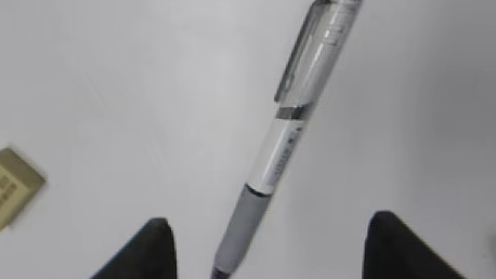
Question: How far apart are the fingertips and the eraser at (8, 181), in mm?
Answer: 146 millimeters.

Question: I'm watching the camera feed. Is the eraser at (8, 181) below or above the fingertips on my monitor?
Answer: Above.

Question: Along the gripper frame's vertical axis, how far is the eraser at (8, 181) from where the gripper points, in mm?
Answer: Down by 31 millimeters.

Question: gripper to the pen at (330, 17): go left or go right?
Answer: Right.

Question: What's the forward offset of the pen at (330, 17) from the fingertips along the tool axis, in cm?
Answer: 9.5 centimeters.

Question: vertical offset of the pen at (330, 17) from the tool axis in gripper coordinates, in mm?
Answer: Up by 35 millimeters.

